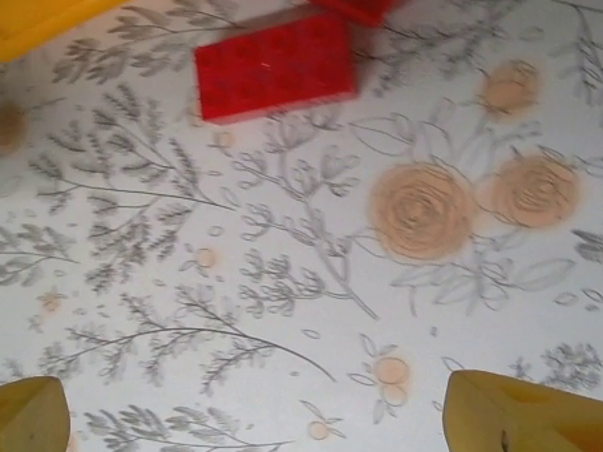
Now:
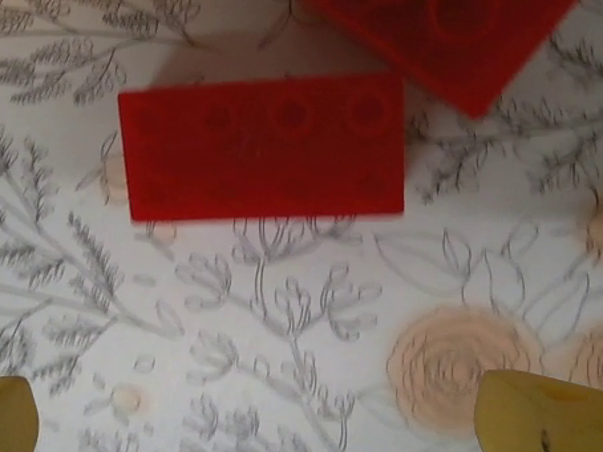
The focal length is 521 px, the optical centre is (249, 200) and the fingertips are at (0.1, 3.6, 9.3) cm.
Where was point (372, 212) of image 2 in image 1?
[332, 91]
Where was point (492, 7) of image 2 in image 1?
out of view
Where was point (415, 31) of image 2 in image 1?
out of view
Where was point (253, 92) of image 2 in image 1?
[260, 35]
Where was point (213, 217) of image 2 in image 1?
[245, 109]
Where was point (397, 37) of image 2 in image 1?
out of view
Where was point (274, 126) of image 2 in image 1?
[272, 50]
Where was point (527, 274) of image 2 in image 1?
[451, 135]
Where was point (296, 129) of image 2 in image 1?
[284, 50]
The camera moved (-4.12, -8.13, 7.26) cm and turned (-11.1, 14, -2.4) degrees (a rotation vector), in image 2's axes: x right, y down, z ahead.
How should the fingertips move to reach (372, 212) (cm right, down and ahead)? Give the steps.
In image 1: (332, 91)
Lens distortion: small
Without the rotation = (332, 91) rotated by (11.1, -14, 2.4) degrees = (212, -18)
Shift in y = -18 − 212 = -230 px
Pixels from centre = -18 − 200 = -218 px
Depth = (focal length × move down − pixels from centre × move ahead) ÷ shift = (521 × (-8.13) − (-218) × 7.26) ÷ (-230) = (-4235.73 − (-1582.68)) ÷ (-230) = -2653.05 ÷ (-230) = 11.5 cm
Right of the camera = (x − centre x) × depth ÷ focal length = (372 − 249) × 11.5 ÷ 521 = 2.7 cm
Down from the camera = (y − centre y) × depth ÷ focal length = (212 − 200) × 11.5 ÷ 521 = 0.3 cm
From the fingertips = (right, down, depth) − fingertips = (2.7, 0.3, 11.5) − (0.1, 3.6, 9.3) = (2.6, -3.3, 2.2) cm
Would closing now pinch that exact spot? no
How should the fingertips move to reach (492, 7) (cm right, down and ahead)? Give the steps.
In image 1: out of view, so can't triangulate
Depth ≈ 9.9 cm
Right of the camera = (x − centre x) × depth ÷ focal length = (492 − 249) × 9.9 ÷ 521 = 4.6 cm
Down from the camera = (y − centre y) × depth ÷ focal length = (7 − 200) × 9.9 ÷ 521 = -3.7 cm
From the fingertips = (right, down, depth) − fingertips = (4.6, -3.7, 9.9) − (0.1, 3.6, 9.3) = (4.5, -7.3, 0.6) cm
Would closing now pinch that exact spot? no
